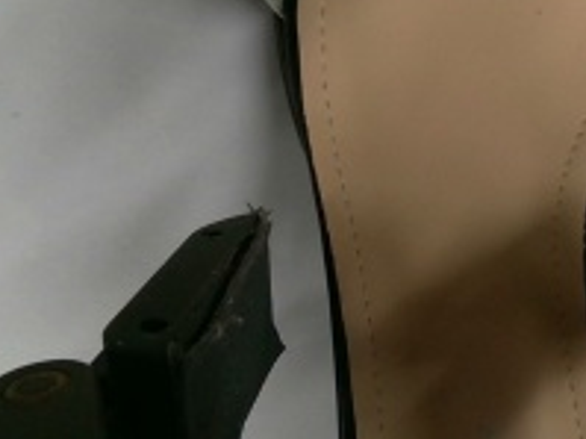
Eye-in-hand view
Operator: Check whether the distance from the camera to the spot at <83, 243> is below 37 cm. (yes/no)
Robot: Yes.
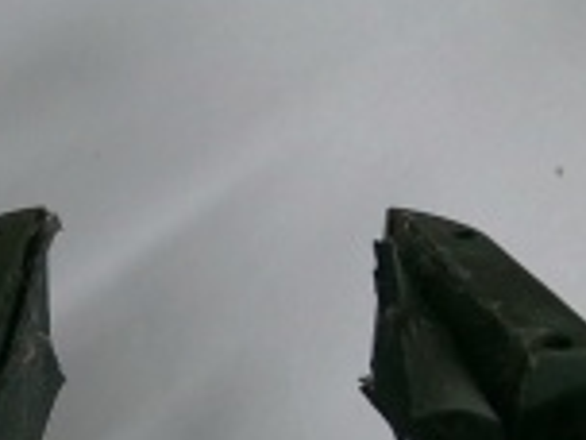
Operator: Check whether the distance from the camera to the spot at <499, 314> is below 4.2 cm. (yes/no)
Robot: No.
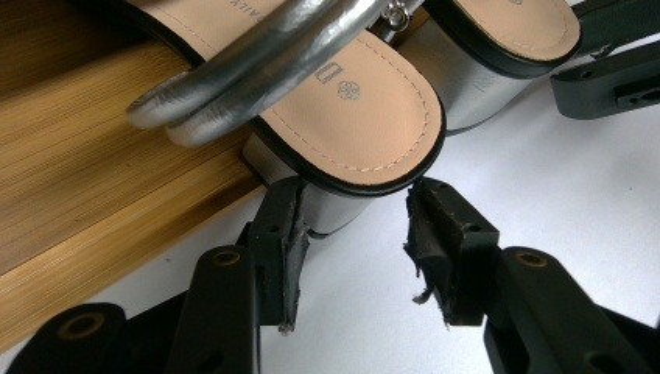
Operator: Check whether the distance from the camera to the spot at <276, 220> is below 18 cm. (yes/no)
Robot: Yes.
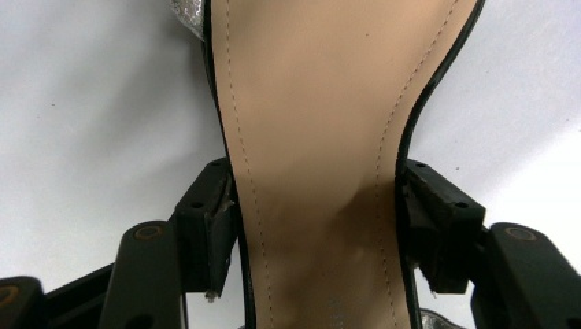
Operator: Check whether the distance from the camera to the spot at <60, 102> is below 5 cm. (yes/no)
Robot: No.
